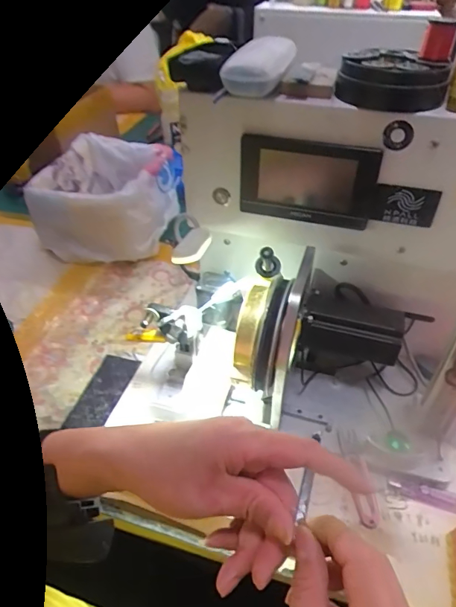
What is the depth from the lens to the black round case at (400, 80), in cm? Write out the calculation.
Opposite edges: (336, 77), (448, 84)
Physical size across the line of sight ≈ 10.4 cm
Size in pixels = √((448 − 336)² + (84 − 77)²) = 112 px
Focal length ≈ 430 px
Distance from the camera = focal length × physical size ÷ size in pixels = 430 × 10.4 ÷ 112 = 39.9 cm
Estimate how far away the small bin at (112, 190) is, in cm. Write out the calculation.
Opposite edges: (23, 198), (178, 198)
Physical size across the line of sight ≈ 31.1 cm
Size in pixels = 178 − 23 = 155 px
Distance from the camera = focal length × physical size ÷ size in pixels = 430 × 31.1 ÷ 155 = 86.3 cm
